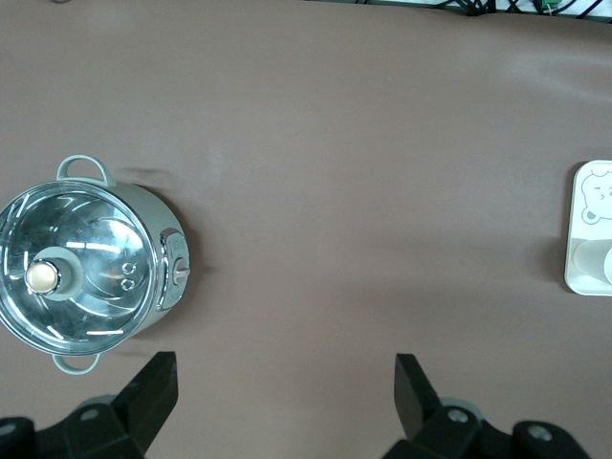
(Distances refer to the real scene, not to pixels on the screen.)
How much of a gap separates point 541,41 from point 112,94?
2.314 feet

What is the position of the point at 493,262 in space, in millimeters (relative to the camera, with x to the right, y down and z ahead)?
(310, 48, 618)

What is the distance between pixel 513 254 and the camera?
617 millimetres

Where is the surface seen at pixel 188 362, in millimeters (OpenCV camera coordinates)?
(-209, 225, 643)

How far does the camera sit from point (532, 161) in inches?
23.81

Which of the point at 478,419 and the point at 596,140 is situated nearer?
the point at 478,419

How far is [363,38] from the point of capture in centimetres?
59.6

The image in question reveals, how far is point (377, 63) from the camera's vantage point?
59.8cm

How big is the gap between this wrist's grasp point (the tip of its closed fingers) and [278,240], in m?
0.46

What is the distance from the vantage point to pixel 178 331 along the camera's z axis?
639mm

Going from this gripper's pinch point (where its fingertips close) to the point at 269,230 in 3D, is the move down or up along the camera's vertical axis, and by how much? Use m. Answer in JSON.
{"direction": "up", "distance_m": 0.067}

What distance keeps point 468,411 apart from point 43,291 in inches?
20.09

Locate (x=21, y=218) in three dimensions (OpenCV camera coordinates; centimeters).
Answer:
(-40.0, -2.1, 51.1)

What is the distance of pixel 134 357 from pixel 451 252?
575 millimetres

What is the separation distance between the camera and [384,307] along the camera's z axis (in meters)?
0.63

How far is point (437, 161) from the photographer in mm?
608

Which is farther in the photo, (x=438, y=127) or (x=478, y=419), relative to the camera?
(x=438, y=127)

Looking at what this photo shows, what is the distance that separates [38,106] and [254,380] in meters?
0.59

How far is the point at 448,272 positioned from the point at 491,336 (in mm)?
134

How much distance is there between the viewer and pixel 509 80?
0.60 m

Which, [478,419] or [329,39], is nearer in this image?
[478,419]

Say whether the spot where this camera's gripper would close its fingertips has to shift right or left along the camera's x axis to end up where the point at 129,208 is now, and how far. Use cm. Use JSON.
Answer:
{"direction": "left", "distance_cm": 23.0}

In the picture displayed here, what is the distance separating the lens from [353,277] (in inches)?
24.60

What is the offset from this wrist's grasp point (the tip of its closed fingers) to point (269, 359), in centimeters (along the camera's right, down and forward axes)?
(-5.8, 15.4, 47.4)

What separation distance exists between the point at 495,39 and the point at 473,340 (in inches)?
19.58
